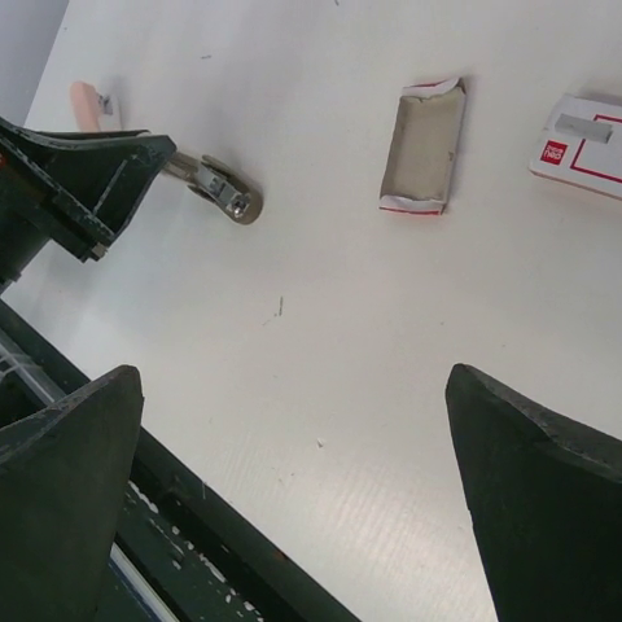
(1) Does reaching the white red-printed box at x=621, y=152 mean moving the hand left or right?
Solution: right
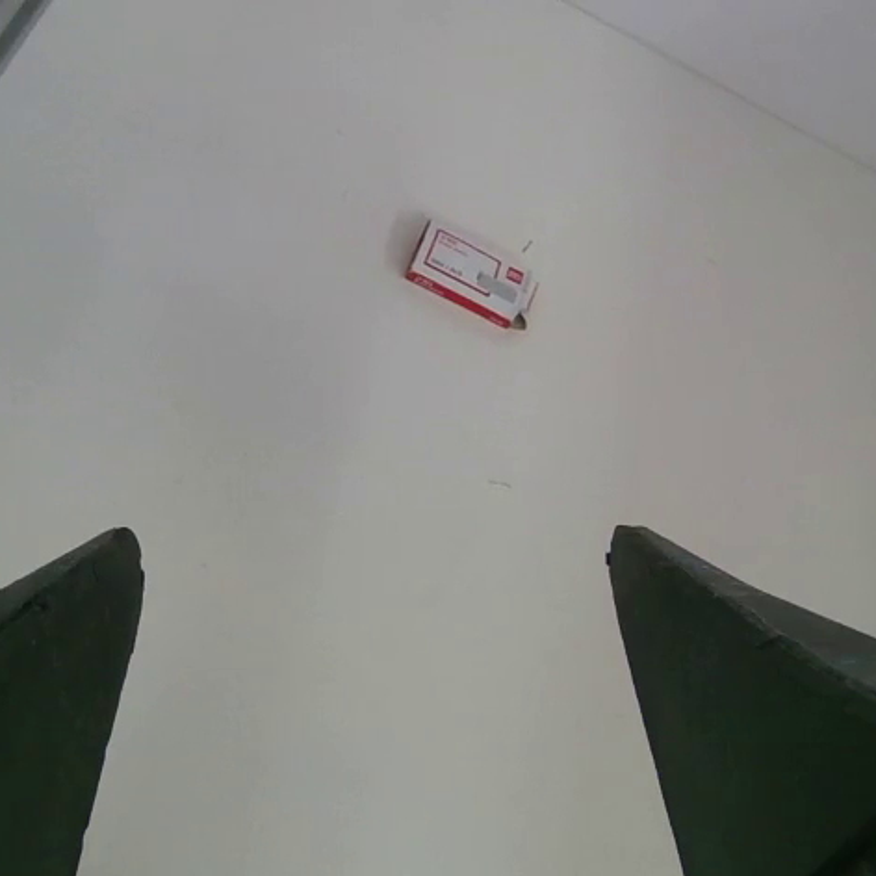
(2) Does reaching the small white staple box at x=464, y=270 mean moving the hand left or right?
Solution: right
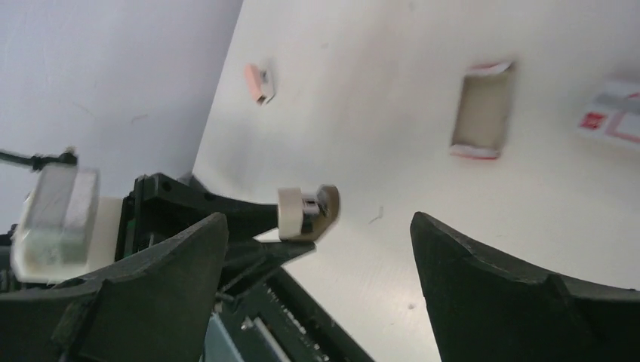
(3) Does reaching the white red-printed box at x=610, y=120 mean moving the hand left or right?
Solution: right
